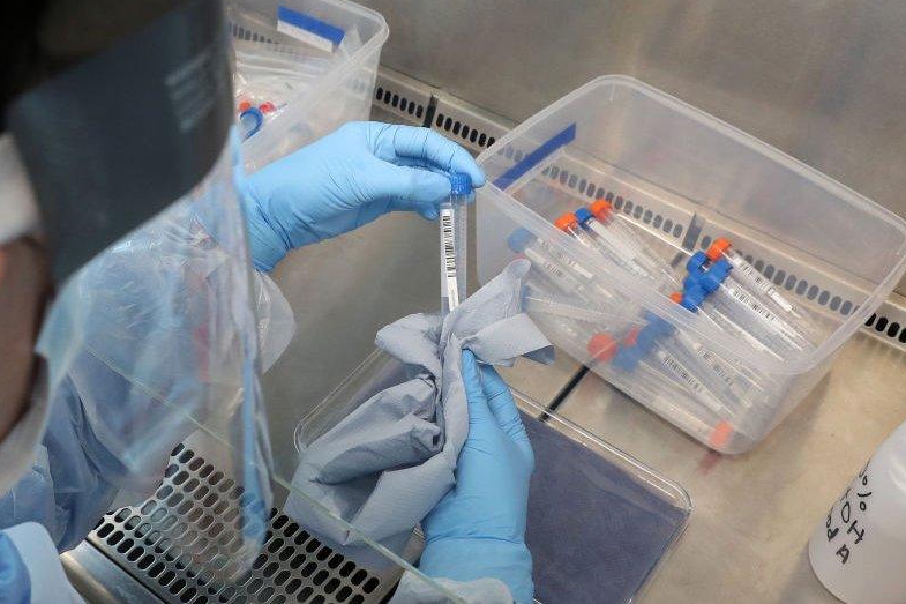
How much is the width of the clear plastic container near <686, 218>? (Unit: cm)
21.4 centimeters.

The clear plastic container near <686, 218> length? (Unit: cm)
30.8 centimeters.

what depth is the blue nitrile glove near <349, 185> at
(Unit: cm)
89.0 centimeters.

